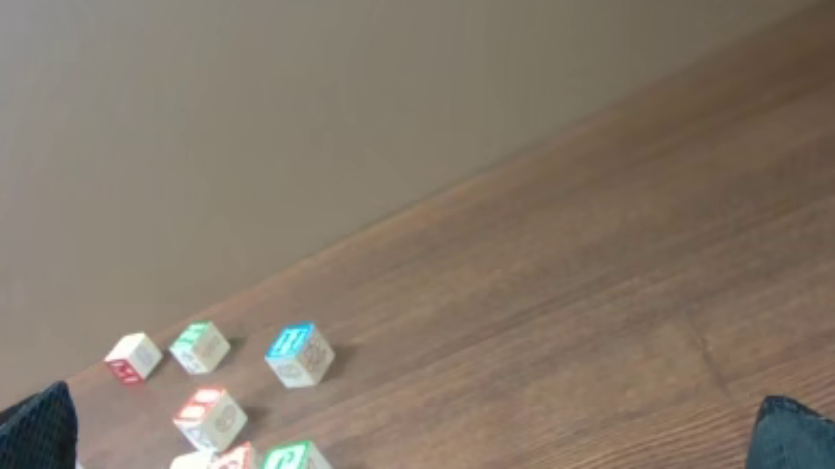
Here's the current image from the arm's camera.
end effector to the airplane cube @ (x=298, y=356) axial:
30.1 cm.
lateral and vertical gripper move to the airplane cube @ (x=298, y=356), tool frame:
Left: 7.9 cm, down: 23.4 cm.
